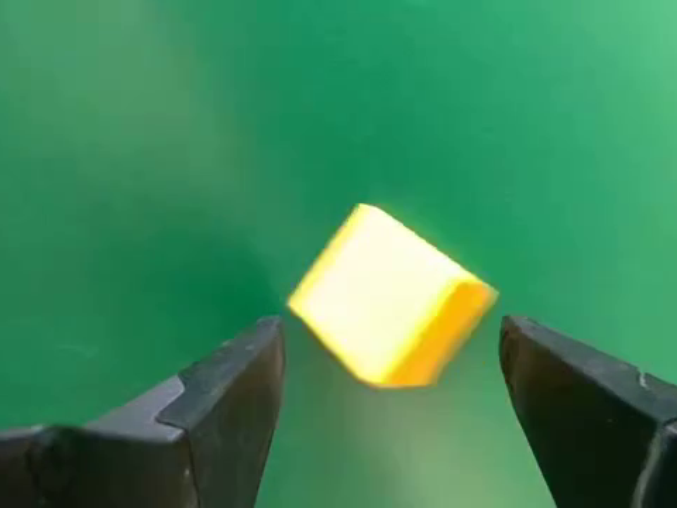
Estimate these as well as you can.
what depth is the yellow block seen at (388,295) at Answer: About 10.0 centimetres.
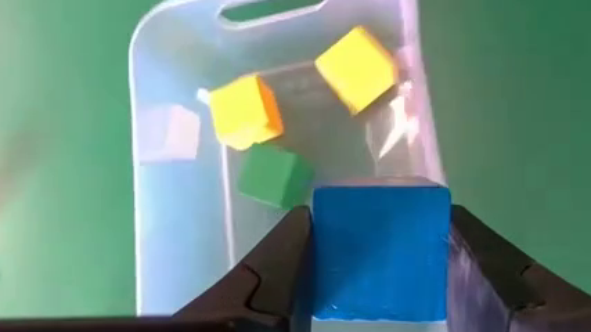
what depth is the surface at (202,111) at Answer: About 27.6 centimetres.
